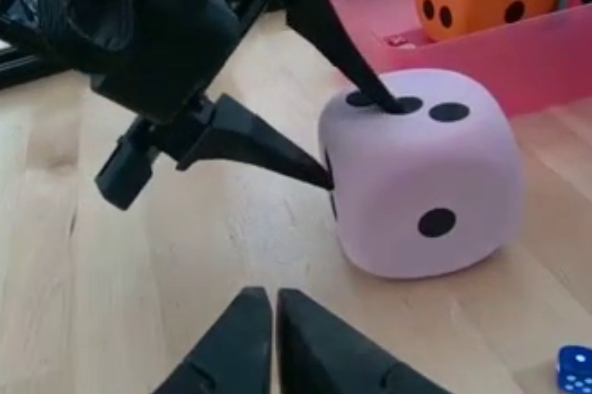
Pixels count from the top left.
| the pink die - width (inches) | 3.2 |
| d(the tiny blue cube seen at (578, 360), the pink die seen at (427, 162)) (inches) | 3.8 |
